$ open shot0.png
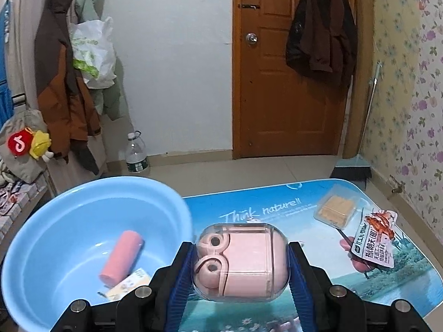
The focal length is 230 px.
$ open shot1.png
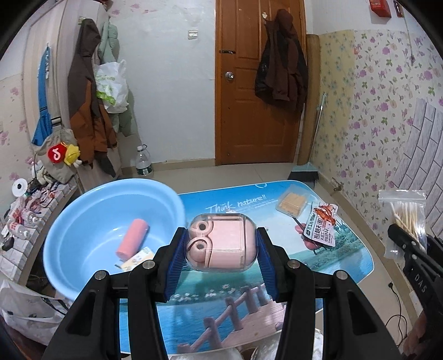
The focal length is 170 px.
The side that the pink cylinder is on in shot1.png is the left.
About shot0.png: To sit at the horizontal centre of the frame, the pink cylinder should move right.
